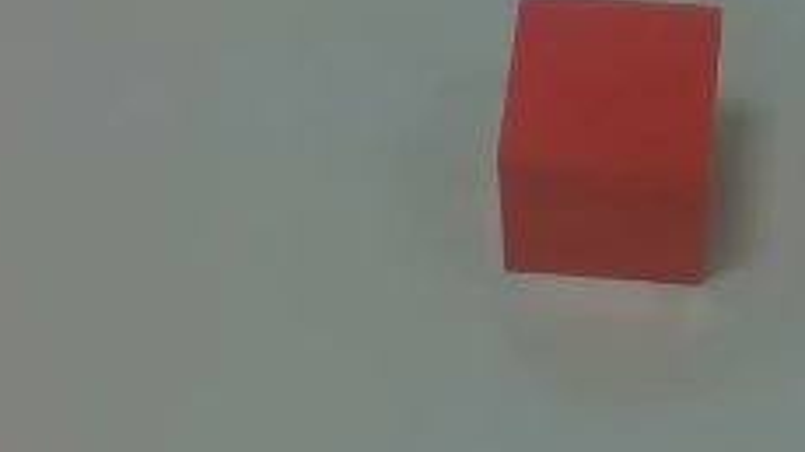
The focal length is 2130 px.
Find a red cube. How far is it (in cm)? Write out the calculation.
Pixel: (610, 131)
Edge pixels: (500, 130), (720, 146)
Apparent span = √((720 - 500)² + (146 - 130)²) = 221 px
Actual span ≈ 4.1 cm
Distance from the camera = focal length · actual span / apparent span = 2130 · 4.1 / 221 = 39.5 cm
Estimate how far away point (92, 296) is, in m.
0.412
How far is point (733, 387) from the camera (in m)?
0.403
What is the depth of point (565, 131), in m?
0.394
